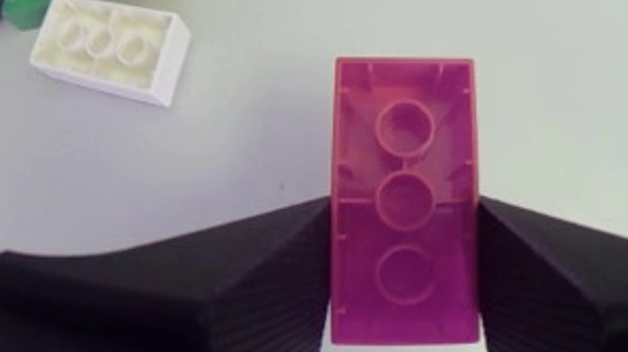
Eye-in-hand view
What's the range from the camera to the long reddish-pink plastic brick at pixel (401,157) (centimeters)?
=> 10.8 centimeters
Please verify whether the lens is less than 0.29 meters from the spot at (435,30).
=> yes
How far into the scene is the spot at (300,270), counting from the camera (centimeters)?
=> 8.5 centimeters
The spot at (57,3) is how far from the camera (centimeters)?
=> 17.1 centimeters
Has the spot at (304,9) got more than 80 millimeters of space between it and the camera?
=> yes
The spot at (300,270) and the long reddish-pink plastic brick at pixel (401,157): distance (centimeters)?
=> 3.9 centimeters
